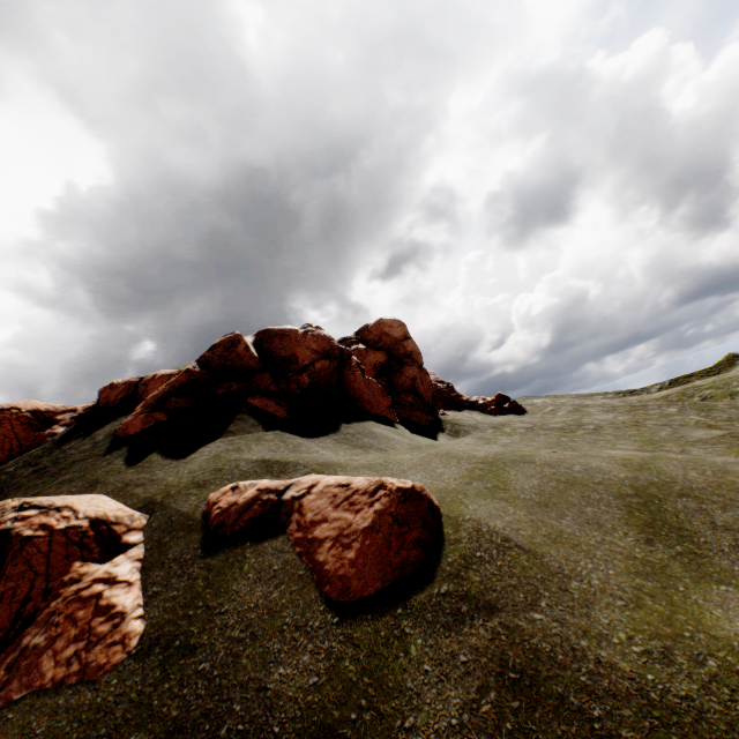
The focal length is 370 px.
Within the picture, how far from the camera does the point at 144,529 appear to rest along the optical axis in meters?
8.05

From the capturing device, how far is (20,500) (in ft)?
25.9

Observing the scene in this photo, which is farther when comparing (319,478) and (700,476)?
(700,476)

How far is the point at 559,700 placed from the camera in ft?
13.0

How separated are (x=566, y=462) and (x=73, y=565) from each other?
11798 millimetres

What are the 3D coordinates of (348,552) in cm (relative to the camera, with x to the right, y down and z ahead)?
(-34, 295, 595)

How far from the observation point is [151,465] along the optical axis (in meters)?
10.9

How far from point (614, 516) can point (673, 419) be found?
56.9ft

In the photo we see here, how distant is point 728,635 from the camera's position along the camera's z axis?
4.77m

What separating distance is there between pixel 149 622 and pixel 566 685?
6023mm

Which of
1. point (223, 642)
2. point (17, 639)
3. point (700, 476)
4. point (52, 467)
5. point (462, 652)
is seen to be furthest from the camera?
point (52, 467)

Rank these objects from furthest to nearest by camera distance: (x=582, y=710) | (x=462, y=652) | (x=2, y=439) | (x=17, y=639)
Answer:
(x=2, y=439)
(x=17, y=639)
(x=462, y=652)
(x=582, y=710)

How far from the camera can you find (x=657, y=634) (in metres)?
4.75

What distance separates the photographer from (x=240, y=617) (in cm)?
558

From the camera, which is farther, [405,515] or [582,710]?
[405,515]

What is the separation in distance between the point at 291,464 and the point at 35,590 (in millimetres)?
5265

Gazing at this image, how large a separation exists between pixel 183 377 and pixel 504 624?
1395 cm

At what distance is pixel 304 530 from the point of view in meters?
6.80

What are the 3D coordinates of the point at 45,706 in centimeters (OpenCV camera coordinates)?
(-451, 468, 514)

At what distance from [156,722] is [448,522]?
4.81 m

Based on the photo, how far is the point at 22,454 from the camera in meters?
15.8

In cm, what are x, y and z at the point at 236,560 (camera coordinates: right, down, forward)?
(-241, 345, 668)

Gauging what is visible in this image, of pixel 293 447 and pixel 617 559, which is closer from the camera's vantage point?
pixel 617 559
